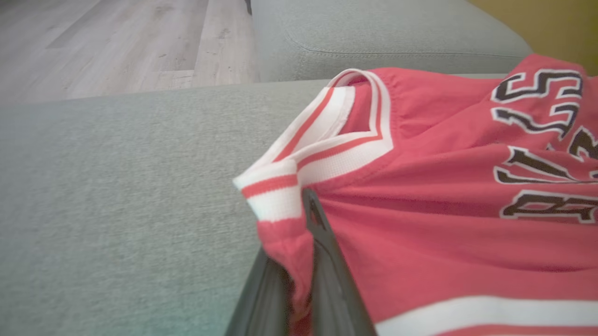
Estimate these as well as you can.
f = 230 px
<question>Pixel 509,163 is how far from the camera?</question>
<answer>11.5 cm</answer>
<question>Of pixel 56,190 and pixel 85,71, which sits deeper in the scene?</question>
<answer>pixel 85,71</answer>
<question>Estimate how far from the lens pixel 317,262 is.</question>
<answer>7.1 cm</answer>
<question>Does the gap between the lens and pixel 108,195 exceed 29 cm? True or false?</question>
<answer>false</answer>
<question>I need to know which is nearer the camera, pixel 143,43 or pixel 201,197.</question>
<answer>pixel 201,197</answer>
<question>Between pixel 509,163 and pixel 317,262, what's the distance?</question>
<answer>11.7 cm</answer>
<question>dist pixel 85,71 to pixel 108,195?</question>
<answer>114.7 cm</answer>
